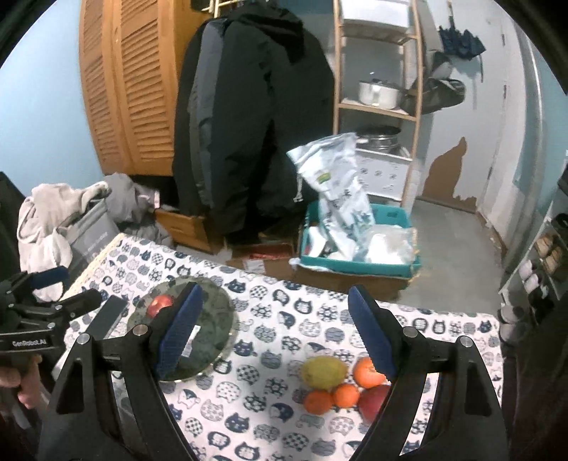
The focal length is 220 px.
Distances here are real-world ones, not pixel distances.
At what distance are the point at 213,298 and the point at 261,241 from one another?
534 mm

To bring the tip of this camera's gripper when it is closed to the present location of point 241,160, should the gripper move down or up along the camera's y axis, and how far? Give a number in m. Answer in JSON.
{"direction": "up", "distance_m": 0.225}

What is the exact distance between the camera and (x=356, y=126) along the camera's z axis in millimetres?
859

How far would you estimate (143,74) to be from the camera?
1.845ft

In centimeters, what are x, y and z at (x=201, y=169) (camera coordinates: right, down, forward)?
(-23.0, -19.1, 64.9)

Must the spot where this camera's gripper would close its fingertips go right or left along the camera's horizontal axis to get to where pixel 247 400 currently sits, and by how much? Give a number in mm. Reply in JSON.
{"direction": "left", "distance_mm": 44}

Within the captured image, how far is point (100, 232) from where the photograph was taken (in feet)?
1.918

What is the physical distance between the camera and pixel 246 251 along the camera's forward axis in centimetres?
94.4

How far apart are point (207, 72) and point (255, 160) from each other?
0.312m

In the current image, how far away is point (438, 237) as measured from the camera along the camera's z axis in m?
1.098

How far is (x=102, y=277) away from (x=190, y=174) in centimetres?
44.2

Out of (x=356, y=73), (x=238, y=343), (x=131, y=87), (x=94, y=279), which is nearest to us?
(x=238, y=343)

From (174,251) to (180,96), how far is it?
1.628 feet

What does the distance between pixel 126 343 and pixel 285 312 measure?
38.0 centimetres

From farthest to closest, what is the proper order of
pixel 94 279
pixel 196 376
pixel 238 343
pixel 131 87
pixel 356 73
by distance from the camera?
pixel 356 73 → pixel 131 87 → pixel 94 279 → pixel 238 343 → pixel 196 376

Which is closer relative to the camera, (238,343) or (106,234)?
(238,343)

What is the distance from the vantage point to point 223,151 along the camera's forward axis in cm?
55.5

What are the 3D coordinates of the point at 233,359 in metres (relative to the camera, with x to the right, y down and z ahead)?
(-0.071, 0.228, 0.333)

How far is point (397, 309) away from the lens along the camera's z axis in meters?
0.384

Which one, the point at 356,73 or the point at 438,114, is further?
the point at 438,114

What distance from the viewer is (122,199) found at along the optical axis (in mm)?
784

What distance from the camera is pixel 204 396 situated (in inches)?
10.90

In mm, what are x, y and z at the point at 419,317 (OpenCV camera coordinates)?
(304, 184, 359)

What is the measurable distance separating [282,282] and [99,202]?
0.658m

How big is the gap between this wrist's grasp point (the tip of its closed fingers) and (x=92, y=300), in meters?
0.157

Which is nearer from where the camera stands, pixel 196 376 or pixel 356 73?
pixel 196 376

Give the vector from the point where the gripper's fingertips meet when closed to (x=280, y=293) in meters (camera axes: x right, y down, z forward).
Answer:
(0.012, 0.094, 0.308)
